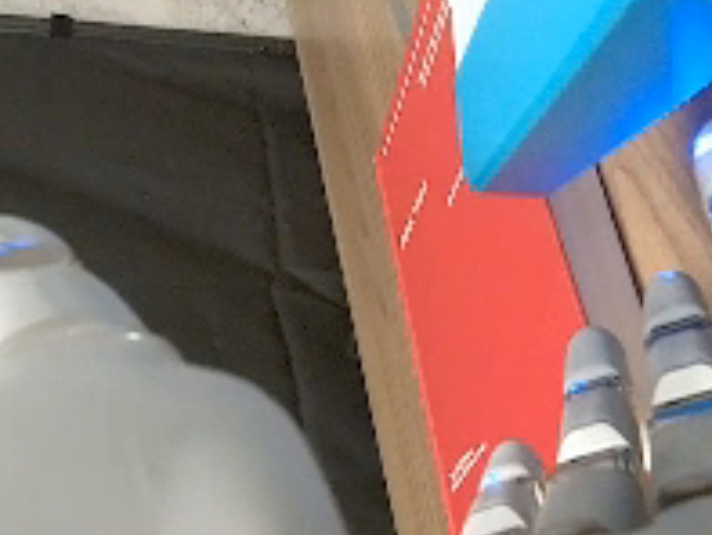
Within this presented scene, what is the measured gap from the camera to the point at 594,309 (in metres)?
0.261

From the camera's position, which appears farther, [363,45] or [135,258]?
[135,258]

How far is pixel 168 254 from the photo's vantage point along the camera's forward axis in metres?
0.775

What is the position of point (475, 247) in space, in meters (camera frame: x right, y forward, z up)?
(0.052, 0.343, 0.007)

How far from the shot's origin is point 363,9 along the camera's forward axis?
0.667 metres

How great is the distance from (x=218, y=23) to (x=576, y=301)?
3.058 feet

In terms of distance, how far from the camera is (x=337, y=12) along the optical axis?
2.514ft

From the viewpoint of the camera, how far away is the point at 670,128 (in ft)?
0.867

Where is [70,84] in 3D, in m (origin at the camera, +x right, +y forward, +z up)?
(-0.313, 0.919, 0.181)

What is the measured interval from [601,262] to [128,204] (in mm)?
622

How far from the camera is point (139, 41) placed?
989 mm

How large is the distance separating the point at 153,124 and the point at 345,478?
17.50 inches

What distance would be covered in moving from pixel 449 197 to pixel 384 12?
0.277m

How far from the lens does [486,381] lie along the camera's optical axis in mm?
328

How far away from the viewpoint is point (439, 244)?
0.381 meters

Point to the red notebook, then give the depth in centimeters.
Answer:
(457, 290), 36.1 centimeters
